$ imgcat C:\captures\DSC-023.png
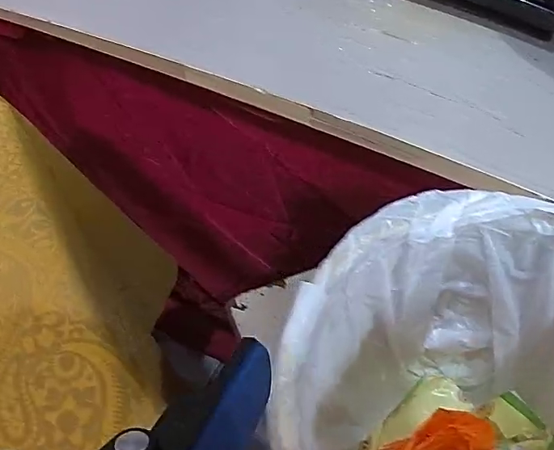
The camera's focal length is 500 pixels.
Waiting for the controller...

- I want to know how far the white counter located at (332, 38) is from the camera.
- 39.1 cm
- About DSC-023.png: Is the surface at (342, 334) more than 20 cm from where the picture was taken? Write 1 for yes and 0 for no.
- 1
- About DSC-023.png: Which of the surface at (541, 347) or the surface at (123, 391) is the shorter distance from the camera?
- The surface at (123, 391)
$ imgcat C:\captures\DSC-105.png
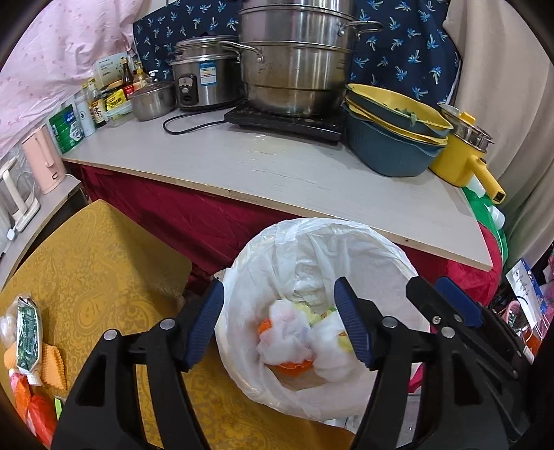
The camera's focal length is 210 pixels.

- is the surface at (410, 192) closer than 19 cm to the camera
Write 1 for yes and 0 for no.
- 0
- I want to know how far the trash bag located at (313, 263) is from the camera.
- 33.1 cm
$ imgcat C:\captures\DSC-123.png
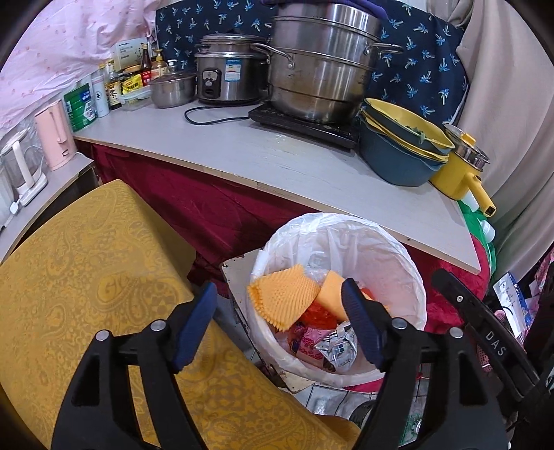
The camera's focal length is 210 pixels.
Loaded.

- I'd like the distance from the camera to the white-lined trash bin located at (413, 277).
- 26.8 cm
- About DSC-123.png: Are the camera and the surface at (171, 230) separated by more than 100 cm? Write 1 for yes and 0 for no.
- 0
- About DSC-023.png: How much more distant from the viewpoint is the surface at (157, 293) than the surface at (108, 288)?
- 40.3 cm
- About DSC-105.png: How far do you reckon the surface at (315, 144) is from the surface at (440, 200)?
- 29.4 cm
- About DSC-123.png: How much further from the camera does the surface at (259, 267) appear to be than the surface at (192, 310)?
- 17.6 cm
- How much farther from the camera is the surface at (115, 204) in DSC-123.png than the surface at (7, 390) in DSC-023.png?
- 7.9 cm
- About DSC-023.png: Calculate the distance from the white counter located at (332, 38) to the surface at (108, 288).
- 26.1 cm
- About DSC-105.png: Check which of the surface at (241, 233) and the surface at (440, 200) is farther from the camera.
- The surface at (241, 233)
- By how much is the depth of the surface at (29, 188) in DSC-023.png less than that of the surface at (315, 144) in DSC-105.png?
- 9.8 cm
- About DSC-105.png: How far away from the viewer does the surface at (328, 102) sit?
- 41.6 cm
